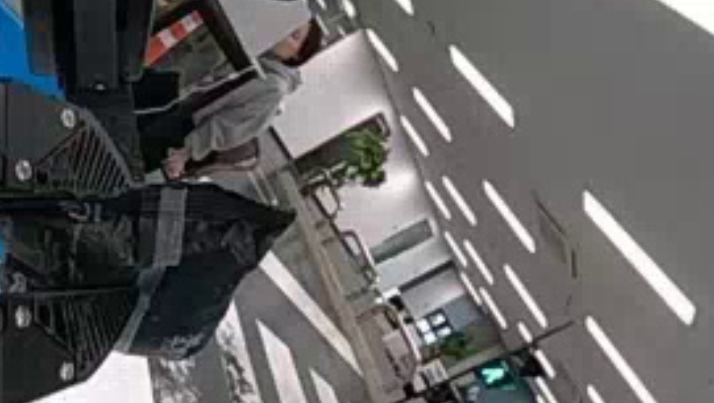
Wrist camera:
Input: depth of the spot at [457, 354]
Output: 7.94 m
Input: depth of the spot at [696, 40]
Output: 2.88 m
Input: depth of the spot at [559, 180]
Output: 5.32 m
